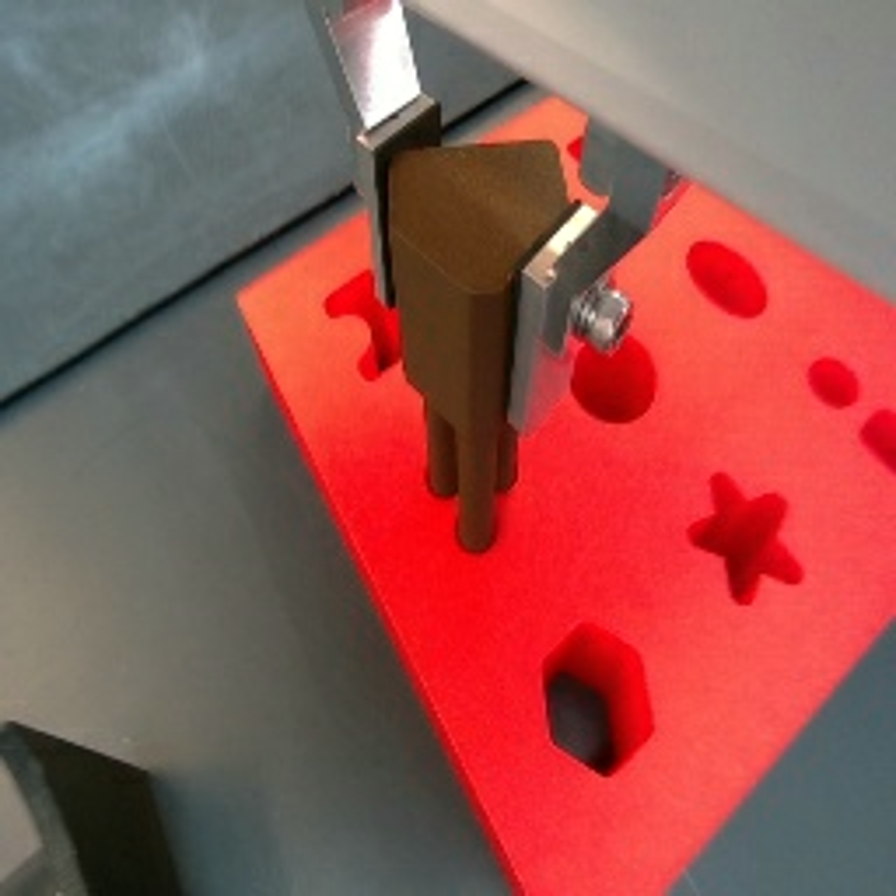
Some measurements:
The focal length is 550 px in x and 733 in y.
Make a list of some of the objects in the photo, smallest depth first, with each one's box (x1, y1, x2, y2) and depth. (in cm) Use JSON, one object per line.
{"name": "black plastic part", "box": [0, 724, 182, 896], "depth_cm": 16.5}
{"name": "red shape sorter block", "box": [242, 186, 896, 896], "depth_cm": 18.8}

